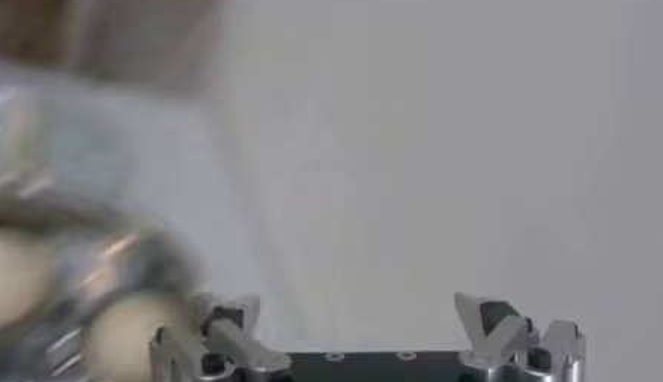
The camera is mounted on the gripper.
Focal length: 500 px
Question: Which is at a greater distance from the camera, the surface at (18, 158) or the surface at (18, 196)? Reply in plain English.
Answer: Of the pair the surface at (18, 158) and the surface at (18, 196), the one farther out is the surface at (18, 158).

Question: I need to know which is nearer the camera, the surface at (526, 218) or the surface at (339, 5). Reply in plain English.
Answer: From the camera's viewpoint, the closer of the surface at (526, 218) and the surface at (339, 5) is the surface at (526, 218).

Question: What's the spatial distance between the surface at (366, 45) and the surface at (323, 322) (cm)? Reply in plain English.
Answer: The vector from the surface at (366, 45) to the surface at (323, 322) has a length of 36.1 cm.

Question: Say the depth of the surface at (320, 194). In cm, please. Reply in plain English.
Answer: The camera sees the surface at (320, 194) at a depth of 67.9 cm.

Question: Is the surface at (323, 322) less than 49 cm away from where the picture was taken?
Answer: nope

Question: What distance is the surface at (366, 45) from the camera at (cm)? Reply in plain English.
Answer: The surface at (366, 45) sits 62.6 cm from the camera.

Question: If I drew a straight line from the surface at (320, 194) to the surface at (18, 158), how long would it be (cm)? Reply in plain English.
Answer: Measured point to point, the surface at (320, 194) and the surface at (18, 158) are 39.3 cm apart.

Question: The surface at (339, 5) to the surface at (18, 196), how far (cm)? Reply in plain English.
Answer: Between the surface at (339, 5) and the surface at (18, 196), the distance is 46.8 cm.

